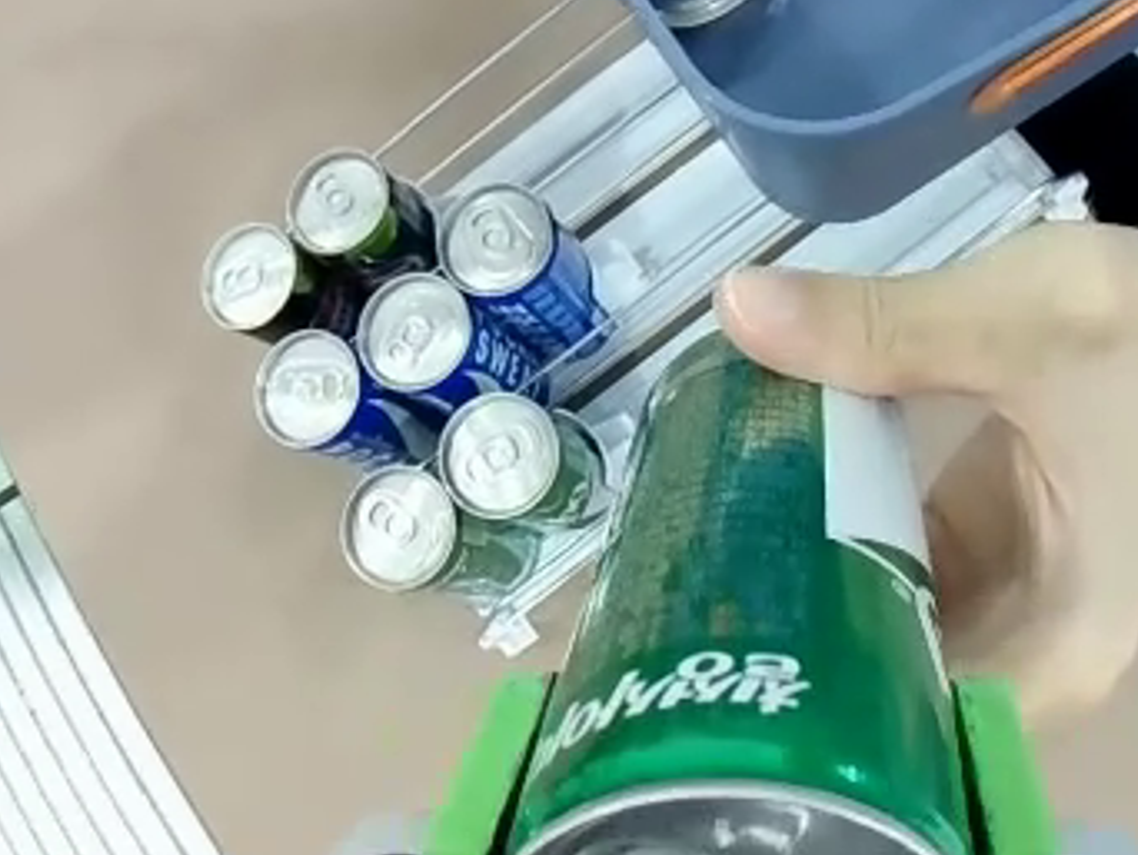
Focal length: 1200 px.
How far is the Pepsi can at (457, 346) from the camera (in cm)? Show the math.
Actual size ≈ 5.0 cm
Endpoints: (410, 403), (485, 314)
Apparent size = sqrt((485 - 410)^2 + (403 - 314)^2) = 116 px
Distance from the camera = focal length * actual size / apparent size = 1200 * 5.0 / 116 = 51.7 cm
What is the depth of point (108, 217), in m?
0.697
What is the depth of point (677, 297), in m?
0.629
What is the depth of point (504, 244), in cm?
50.2
